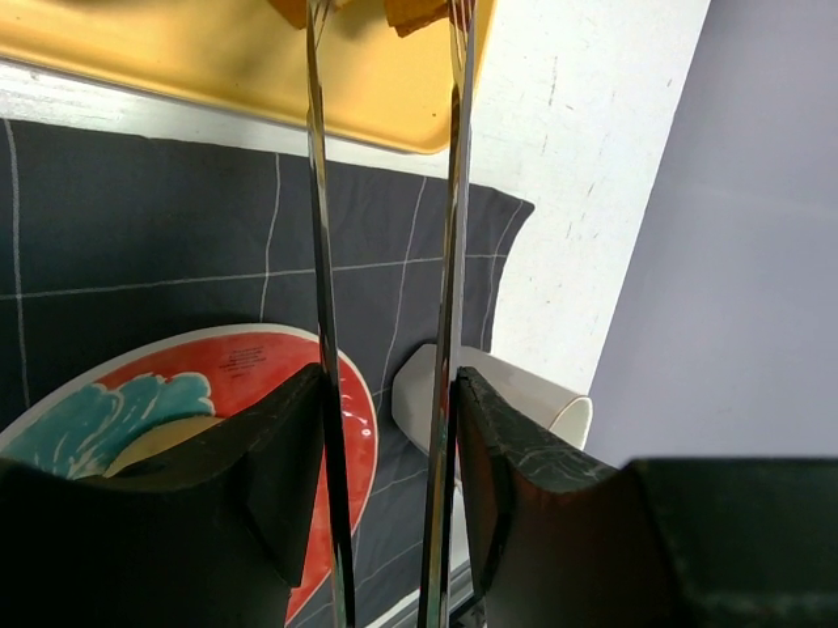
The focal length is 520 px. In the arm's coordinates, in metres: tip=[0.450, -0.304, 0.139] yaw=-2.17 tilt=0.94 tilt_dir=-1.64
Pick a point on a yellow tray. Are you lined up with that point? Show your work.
Yellow tray: at (216, 52)
Going straight down, the gripper lands at: (194, 280)
Error right in the picture ≈ 0.024 m
Error up in the picture ≈ 0.085 m
Picture right, in the arm's axes = (cos(yaw), sin(yaw)) = (cos(-2.17), sin(-2.17)) = (-0.564, -0.826)
Picture up, in the arm's axes = (-sin(yaw), cos(yaw)) = (0.826, -0.564)
Move = error right × picture right + error up × picture up = 0.024 × (-0.564, -0.826) + 0.085 × (0.826, -0.564) = (0.057, -0.068) m
Goal = tip + move = (0.450, -0.304) + (0.057, -0.068) = (0.507, -0.372) m
Length of the move = √(0.057² + (-0.068)²) = 0.089 m
Lined up (within 0.02 m)? 0.089 ≥ 0.02, so no
